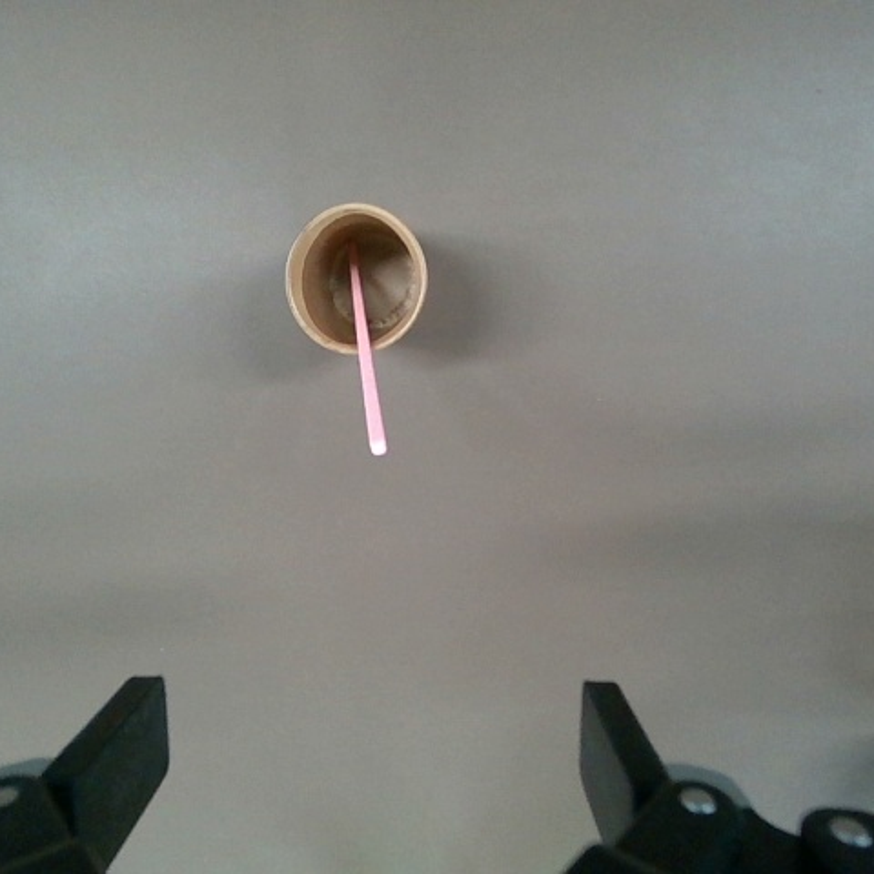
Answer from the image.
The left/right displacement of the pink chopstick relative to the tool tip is 1.3 centimetres to the left.
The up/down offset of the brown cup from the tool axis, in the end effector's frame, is 14.6 centimetres up.
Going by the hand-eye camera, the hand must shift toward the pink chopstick up.
